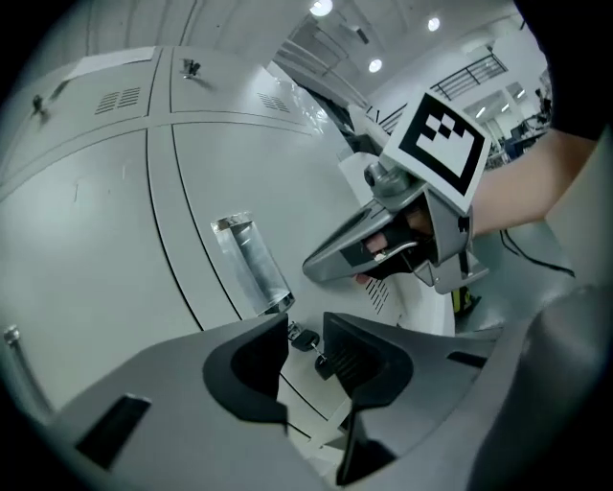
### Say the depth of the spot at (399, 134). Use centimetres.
roughly 6.4 centimetres

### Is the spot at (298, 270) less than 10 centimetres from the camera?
no

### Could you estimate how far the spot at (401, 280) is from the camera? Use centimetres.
roughly 30.6 centimetres

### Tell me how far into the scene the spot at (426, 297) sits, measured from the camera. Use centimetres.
roughly 31.3 centimetres

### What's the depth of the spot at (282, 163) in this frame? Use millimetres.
roughly 199 millimetres

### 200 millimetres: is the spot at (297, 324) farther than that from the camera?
no

